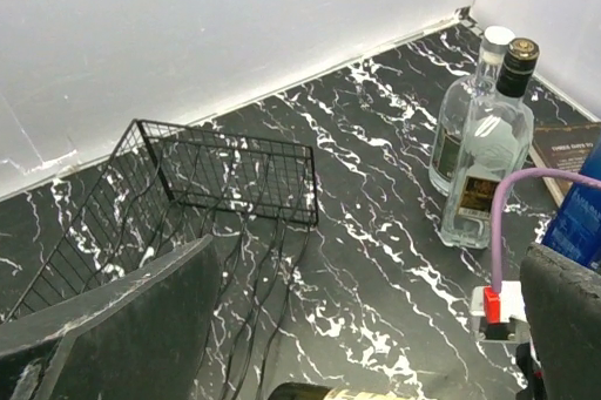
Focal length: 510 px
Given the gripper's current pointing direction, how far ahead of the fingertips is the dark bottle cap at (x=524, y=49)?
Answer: 29.4 centimeters
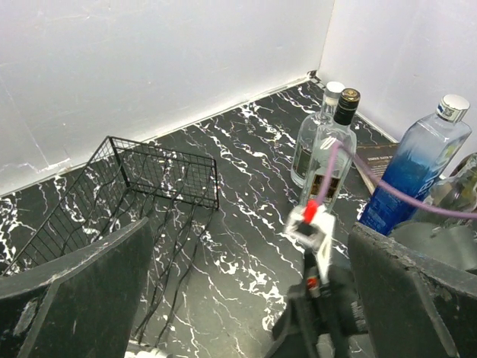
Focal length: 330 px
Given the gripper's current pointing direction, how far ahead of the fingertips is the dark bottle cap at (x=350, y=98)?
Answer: 31.2 centimeters
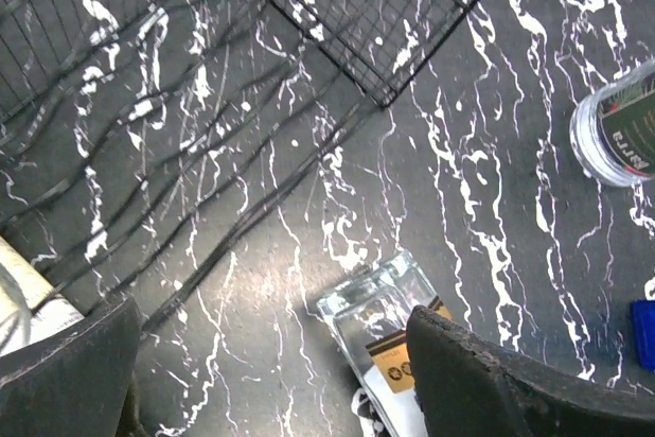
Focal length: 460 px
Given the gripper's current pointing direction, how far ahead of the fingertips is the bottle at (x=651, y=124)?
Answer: 21.5 centimeters
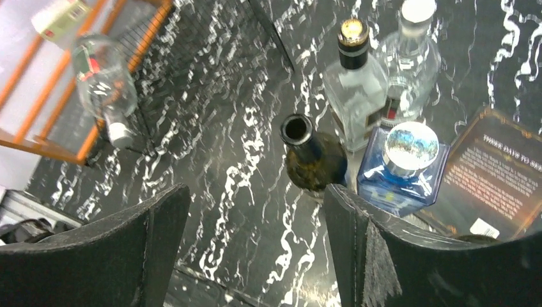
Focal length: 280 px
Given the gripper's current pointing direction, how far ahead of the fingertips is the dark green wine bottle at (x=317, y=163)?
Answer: 10.0 centimeters
